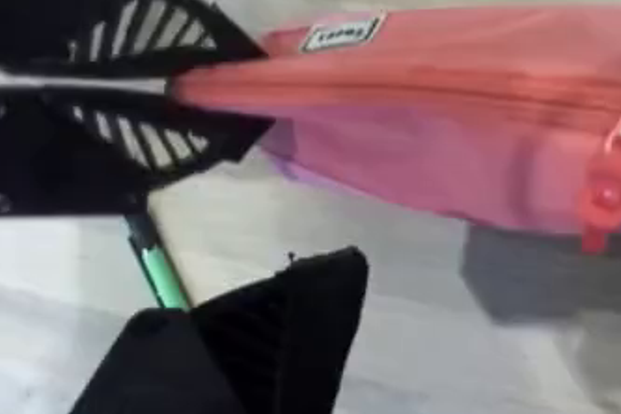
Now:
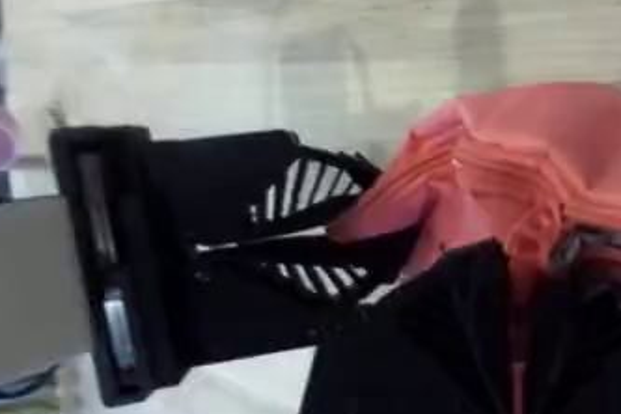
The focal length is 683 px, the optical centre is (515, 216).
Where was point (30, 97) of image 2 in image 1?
out of view
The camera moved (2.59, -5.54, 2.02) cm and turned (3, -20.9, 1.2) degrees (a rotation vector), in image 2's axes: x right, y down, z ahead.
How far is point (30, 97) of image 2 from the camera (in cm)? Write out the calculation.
In image 1: out of view, so can't triangulate
Depth ~ 68.5 cm
